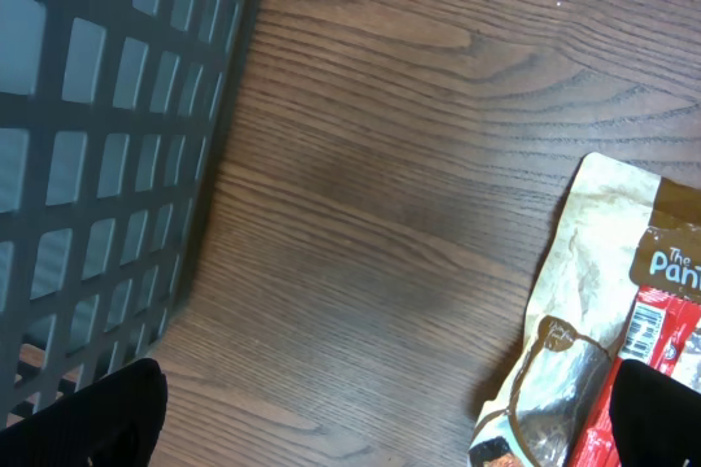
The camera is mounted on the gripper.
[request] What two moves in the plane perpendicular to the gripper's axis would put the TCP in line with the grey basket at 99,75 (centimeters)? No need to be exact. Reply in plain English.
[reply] Aligning the claw with the grey basket at 99,75 in the gripper's own frame takes 9 cm to the left and 6 cm up.
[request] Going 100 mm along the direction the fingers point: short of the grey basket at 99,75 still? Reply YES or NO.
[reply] NO
